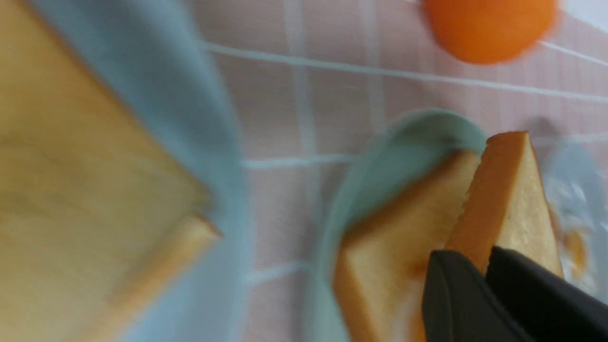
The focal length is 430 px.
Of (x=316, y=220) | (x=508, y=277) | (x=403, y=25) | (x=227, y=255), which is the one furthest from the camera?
(x=403, y=25)

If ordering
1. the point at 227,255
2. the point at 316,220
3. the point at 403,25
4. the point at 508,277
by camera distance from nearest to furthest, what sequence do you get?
the point at 508,277
the point at 227,255
the point at 316,220
the point at 403,25

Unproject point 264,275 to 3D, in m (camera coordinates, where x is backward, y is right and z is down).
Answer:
(-0.177, -0.018, 0.041)

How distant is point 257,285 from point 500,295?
9.8 centimetres

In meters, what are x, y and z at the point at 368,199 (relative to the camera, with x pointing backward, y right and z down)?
(-0.221, 0.032, 0.012)

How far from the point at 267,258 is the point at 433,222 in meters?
0.093

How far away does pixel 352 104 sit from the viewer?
0.749ft

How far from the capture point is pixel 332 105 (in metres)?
0.217

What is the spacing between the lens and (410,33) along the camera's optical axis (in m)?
0.266

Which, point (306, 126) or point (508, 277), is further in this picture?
point (306, 126)

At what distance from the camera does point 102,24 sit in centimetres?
12.7

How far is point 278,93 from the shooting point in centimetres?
19.2

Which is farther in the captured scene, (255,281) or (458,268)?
(255,281)

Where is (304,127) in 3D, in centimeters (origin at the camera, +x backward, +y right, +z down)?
(-20.1, -0.1, -2.3)

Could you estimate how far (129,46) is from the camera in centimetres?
13.2

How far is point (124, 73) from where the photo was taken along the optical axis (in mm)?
131

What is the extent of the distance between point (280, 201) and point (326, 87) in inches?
2.56

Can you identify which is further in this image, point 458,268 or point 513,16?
point 513,16

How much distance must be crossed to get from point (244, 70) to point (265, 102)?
0.016 m

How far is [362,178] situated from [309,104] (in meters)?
0.048

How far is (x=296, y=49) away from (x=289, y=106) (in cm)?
2.9

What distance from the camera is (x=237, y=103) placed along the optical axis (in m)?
0.175

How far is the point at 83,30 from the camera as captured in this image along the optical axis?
0.124m
